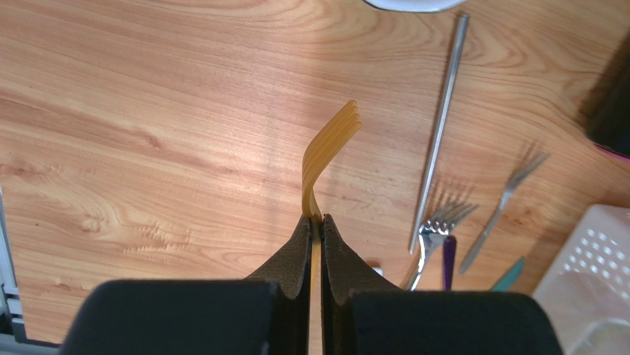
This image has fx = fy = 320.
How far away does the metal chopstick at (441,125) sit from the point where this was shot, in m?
0.228
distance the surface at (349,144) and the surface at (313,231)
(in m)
0.124
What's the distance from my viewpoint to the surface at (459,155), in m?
0.240
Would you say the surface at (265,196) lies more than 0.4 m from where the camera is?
No.
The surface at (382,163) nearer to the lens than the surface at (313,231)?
No.
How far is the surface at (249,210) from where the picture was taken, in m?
0.261
